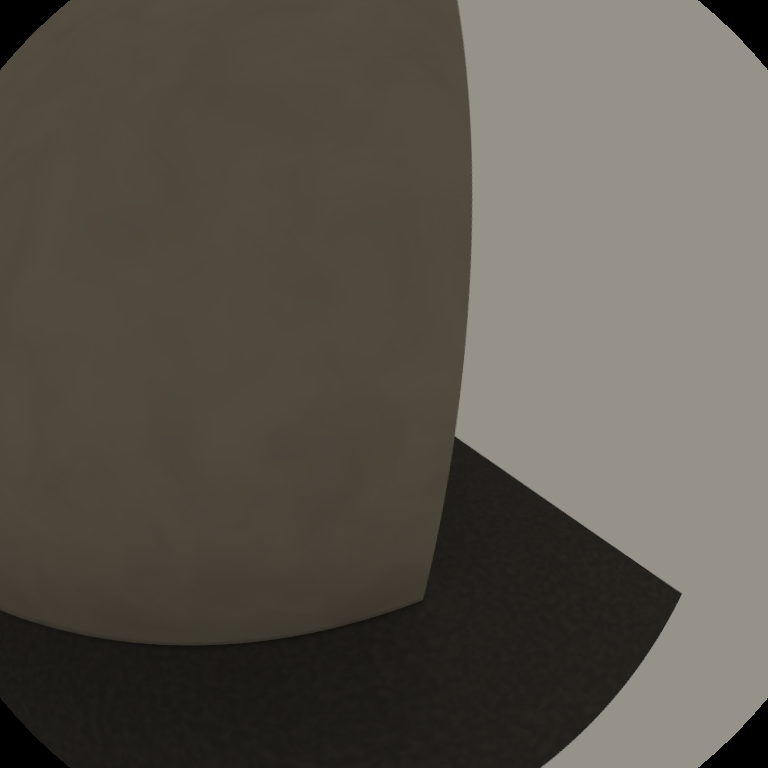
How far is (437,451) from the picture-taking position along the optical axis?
37.12 inches

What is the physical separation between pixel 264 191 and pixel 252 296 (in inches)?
9.78

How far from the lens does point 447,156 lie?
67.7 cm

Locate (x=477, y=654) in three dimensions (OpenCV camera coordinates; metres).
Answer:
(0.411, 1.188, 0.886)

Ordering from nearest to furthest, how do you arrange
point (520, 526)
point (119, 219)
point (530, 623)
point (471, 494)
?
1. point (119, 219)
2. point (530, 623)
3. point (520, 526)
4. point (471, 494)

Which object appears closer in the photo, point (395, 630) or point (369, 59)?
point (369, 59)

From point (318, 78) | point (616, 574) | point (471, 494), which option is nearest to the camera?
point (318, 78)

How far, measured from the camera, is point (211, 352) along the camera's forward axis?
59.7 centimetres

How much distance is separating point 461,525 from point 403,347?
4.923 ft

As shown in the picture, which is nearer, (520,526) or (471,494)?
(520,526)

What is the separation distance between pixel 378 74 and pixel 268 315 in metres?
0.77

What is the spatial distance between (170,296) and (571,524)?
8.034 ft

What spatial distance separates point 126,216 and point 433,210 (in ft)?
2.55

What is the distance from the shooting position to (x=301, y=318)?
2.175 ft

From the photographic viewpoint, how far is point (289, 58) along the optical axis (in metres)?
0.42

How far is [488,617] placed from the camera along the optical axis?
1081 mm

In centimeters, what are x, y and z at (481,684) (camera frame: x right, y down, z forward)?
(40.0, 123.2, 73.2)

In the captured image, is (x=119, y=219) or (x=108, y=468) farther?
(x=108, y=468)

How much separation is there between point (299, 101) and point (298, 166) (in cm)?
20.5

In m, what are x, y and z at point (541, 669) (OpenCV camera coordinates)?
(0.685, 1.242, 0.739)

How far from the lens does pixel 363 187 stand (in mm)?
624

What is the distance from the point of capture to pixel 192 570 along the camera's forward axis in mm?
700

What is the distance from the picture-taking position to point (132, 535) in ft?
1.94
